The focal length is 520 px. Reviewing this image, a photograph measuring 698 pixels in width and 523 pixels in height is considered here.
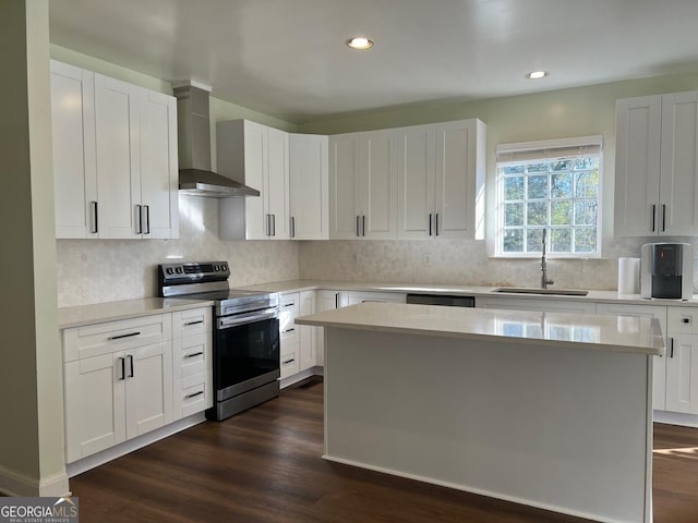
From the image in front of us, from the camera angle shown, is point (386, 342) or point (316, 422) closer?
point (386, 342)

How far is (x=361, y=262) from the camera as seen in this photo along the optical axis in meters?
5.48

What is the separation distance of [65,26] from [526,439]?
3.48m

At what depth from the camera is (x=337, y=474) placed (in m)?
2.93

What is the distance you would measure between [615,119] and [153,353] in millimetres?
3901

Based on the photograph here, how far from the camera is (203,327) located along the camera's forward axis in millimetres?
3734

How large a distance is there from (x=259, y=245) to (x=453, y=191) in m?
1.98

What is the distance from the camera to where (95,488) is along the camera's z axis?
2799mm

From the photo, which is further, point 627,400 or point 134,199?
point 134,199

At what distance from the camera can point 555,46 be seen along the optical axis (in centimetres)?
341

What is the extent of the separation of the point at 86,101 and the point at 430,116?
306cm

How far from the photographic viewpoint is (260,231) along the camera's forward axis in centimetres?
472

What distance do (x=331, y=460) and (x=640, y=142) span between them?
322 cm

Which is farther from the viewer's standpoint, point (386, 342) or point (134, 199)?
point (134, 199)

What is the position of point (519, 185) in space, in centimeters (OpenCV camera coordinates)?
(157, -70, 475)

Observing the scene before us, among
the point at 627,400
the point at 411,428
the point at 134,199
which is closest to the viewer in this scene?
the point at 627,400

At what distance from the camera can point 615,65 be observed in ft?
12.6

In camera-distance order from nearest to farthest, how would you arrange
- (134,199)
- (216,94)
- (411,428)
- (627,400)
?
(627,400) → (411,428) → (134,199) → (216,94)

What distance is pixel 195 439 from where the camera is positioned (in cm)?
348

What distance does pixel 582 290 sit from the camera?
439 centimetres

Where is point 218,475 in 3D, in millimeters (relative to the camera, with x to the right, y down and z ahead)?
(-740, 1216, 2934)

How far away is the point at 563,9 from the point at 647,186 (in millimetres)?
1711

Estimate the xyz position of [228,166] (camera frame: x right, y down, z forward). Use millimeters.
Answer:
(-1070, -847, 4590)
